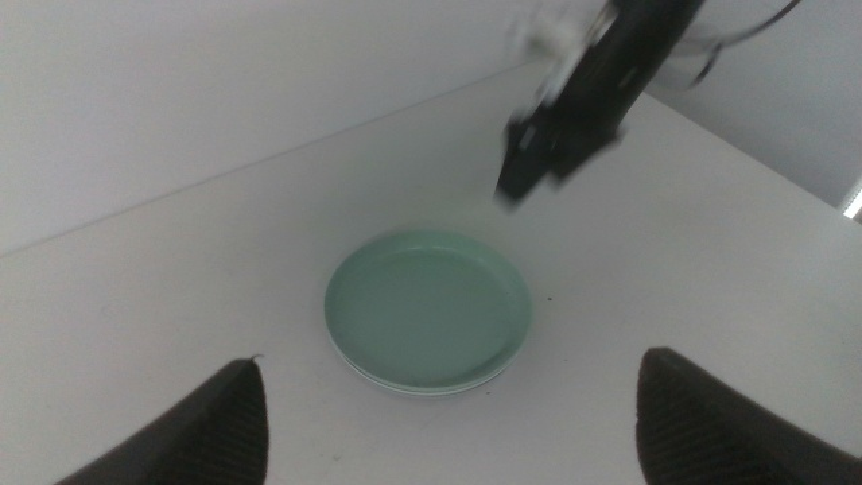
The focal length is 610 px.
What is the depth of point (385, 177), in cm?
70.3
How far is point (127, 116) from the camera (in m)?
0.581
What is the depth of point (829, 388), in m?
0.527
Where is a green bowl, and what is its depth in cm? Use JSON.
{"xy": [426, 294], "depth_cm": 58.1}
